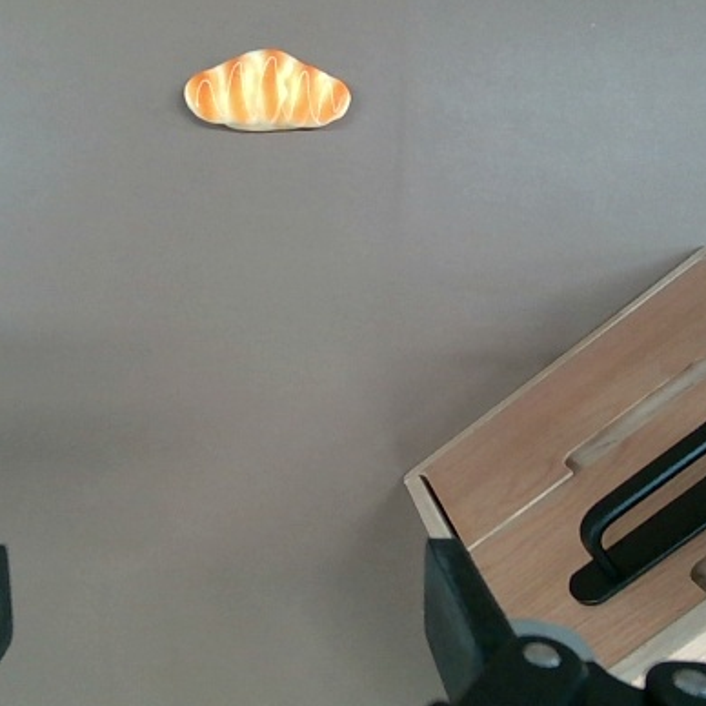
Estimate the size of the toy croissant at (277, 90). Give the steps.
Actual size ≈ 13.5 cm
Edges: (184, 90), (348, 90)
Size in the image = 348 - 184 = 164 px
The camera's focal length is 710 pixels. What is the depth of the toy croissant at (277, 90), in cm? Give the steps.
Depth = focal length * actual size / size in the image = 710 * 13.5 / 164 = 58.4 cm
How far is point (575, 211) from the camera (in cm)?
61.0
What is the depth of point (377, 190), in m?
0.610
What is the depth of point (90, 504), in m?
0.641
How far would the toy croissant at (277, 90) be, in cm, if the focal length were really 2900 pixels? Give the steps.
Depth = focal length * actual size / size in the image = 2900 * 13.5 / 164 = 238.7 cm
